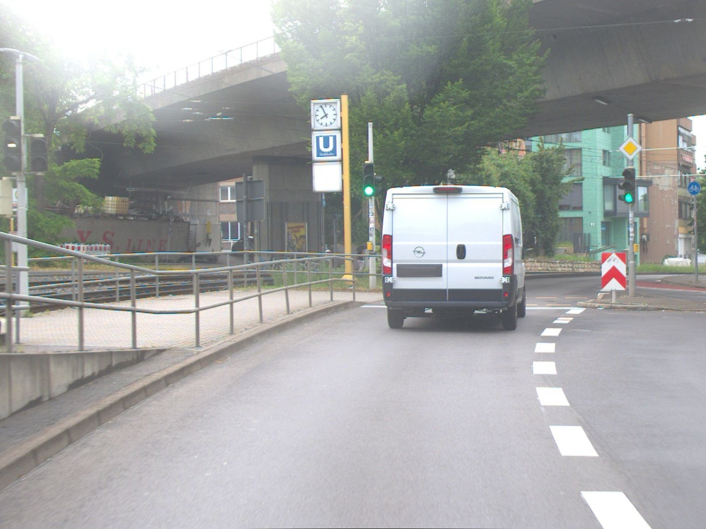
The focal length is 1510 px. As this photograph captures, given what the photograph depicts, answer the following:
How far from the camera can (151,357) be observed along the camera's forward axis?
1595 centimetres

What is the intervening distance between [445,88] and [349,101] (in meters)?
3.96

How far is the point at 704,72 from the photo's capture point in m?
47.8

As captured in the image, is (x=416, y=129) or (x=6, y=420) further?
(x=416, y=129)

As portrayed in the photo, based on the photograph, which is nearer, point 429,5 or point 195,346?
point 195,346

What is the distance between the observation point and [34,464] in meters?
9.27

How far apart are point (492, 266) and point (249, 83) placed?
4936cm

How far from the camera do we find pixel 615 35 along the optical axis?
50777 millimetres

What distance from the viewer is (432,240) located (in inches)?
880

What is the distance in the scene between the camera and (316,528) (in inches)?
309

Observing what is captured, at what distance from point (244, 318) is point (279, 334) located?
85.1 inches

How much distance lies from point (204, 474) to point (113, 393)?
3656mm

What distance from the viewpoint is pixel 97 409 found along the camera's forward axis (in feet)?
39.2

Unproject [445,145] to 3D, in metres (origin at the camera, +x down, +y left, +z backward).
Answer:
(-3.10, -2.44, -39.61)

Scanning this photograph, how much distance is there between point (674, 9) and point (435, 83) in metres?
10.4

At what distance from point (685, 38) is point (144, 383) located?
3722 centimetres

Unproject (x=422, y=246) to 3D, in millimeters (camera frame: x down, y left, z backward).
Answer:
(-270, -1033, -22363)

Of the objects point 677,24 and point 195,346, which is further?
point 677,24

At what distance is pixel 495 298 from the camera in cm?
2222

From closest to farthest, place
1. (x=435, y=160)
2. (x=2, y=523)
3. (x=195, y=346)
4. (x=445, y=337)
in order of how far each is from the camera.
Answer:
(x=2, y=523) < (x=195, y=346) < (x=445, y=337) < (x=435, y=160)

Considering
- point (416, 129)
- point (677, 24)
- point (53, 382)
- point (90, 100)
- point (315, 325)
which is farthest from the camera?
point (90, 100)

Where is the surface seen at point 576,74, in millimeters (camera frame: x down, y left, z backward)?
(-6682, -7922, -53491)

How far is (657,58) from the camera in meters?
49.4
